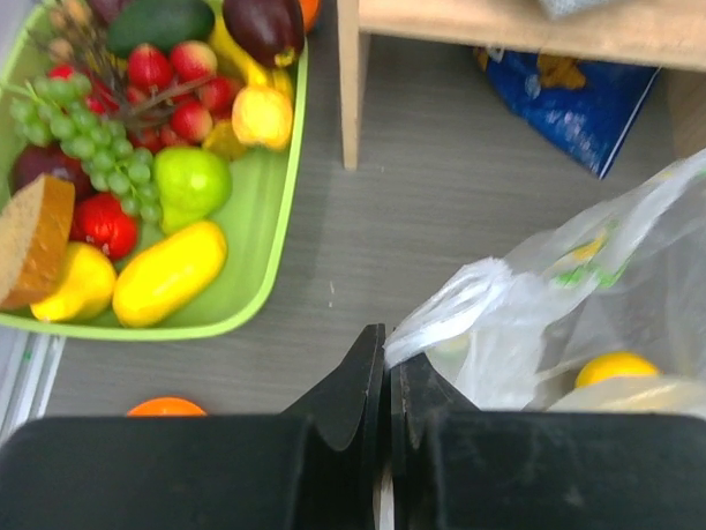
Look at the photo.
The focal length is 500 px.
Sweeping your eyes across from the right edge, would the orange near column 175, row 403 be seen before or after the midpoint? after
To get the orange near column 175, row 403 out of the picture by the shortest sideways route, do I slide it right or left? left
